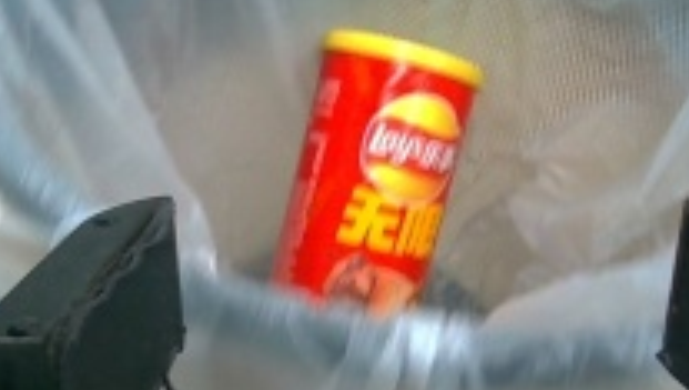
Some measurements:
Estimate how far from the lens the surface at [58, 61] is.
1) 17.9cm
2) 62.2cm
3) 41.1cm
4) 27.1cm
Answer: 1
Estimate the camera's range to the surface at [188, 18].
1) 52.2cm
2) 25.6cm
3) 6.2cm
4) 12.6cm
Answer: 2
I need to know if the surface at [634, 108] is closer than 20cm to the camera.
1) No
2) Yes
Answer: 1
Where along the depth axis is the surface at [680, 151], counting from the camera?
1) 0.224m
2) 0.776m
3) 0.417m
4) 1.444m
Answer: 1
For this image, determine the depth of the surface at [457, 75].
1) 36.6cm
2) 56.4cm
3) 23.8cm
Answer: 3
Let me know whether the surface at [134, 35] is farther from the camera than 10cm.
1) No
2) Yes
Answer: 2
